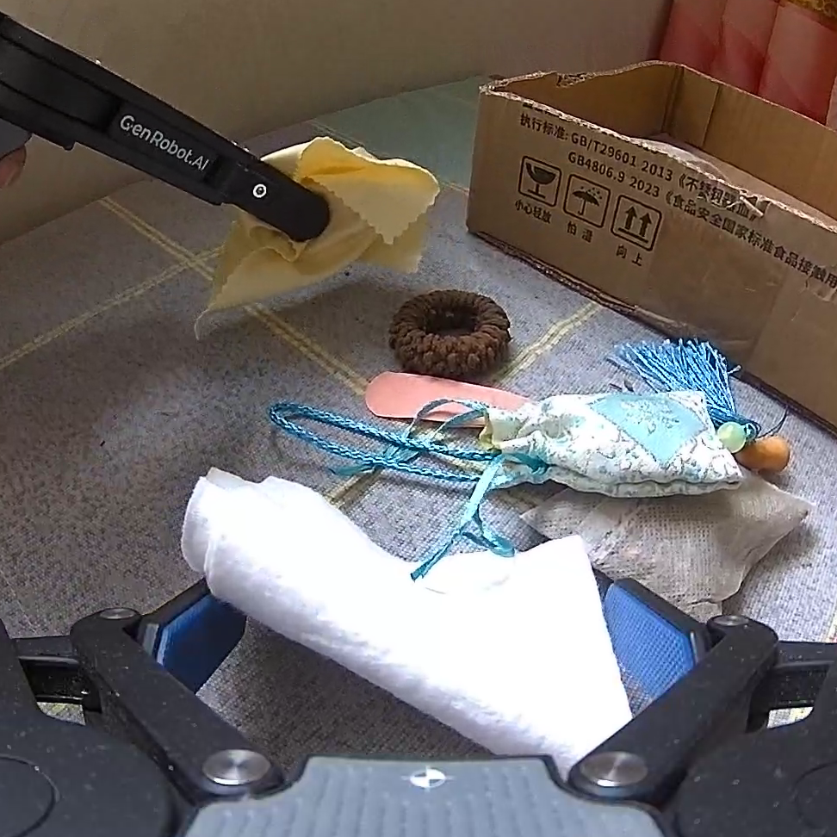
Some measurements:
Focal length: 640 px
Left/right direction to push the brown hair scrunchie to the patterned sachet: right.
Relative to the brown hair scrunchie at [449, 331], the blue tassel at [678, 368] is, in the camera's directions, 9.2 centimeters to the right, 1.3 centimeters down and 0.2 centimeters back.
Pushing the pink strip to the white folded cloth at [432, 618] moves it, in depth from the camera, closer
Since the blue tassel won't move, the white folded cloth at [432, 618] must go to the right in the image to meet it.
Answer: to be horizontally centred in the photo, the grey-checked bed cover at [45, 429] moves right.
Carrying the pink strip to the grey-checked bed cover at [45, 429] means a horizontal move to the left in the frame.
